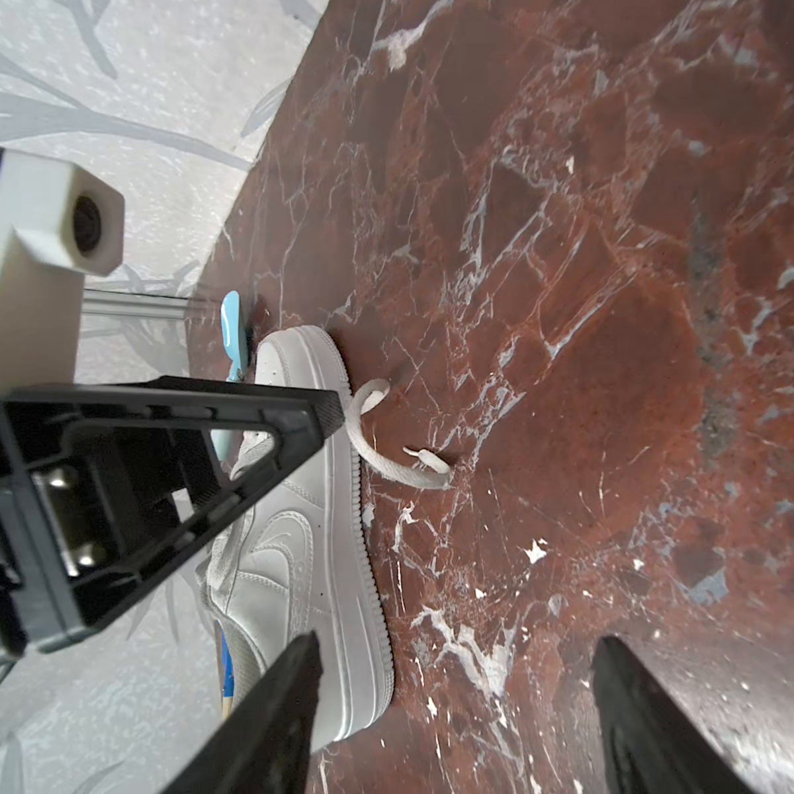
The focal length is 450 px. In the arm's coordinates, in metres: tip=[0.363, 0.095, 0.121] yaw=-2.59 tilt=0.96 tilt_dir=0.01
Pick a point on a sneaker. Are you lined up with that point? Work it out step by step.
Sneaker: pixel (287, 574)
Going straight down, the gripper lands at: (677, 537)
Gap right in the image ≈ -0.215 m
Gap up in the image ≈ -0.061 m
Image right, in the arm's axes = (cos(yaw), sin(yaw)) = (cos(-2.59), sin(-2.59)) = (-0.852, -0.524)
Image up, in the arm's axes = (-sin(yaw), cos(yaw)) = (0.524, -0.852)
Move = gap right × image right + gap up × image up = -0.215 × (-0.852, -0.524) + (-0.061) × (0.524, -0.852) = (0.151, 0.165) m
New position = tip + move = (0.363, 0.095) + (0.151, 0.165) = (0.514, 0.260) m
Length of the move = √(0.151² + 0.165²) = 0.224 m
Lined up (within 0.02 m)? 0.224 ≥ 0.02, so no
